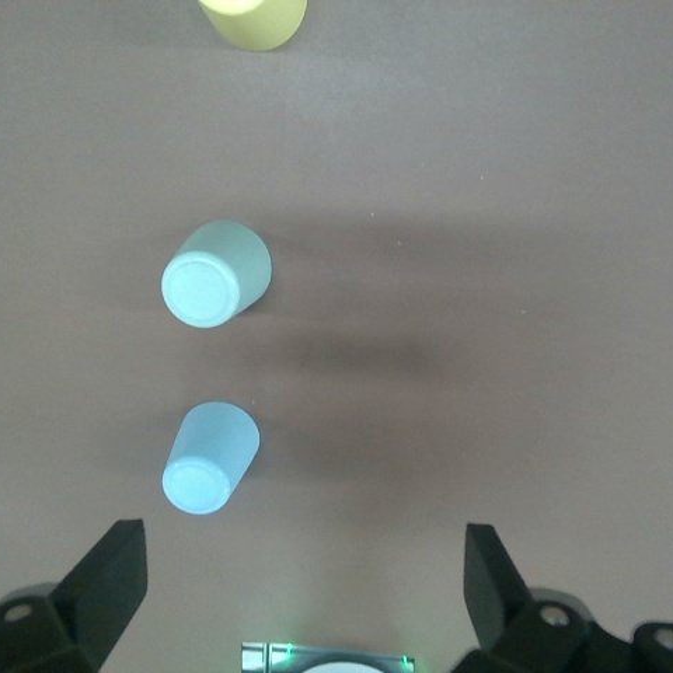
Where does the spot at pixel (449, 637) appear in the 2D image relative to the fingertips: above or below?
below

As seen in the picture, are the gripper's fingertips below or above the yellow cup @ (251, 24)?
below

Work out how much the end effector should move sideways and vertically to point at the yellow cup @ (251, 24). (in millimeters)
left by 48 millimetres / up by 239 millimetres

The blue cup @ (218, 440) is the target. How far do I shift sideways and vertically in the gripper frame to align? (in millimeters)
left by 96 millimetres / down by 62 millimetres

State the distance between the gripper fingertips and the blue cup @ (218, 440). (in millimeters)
315 millimetres

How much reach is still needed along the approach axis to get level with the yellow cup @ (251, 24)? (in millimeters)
212 millimetres

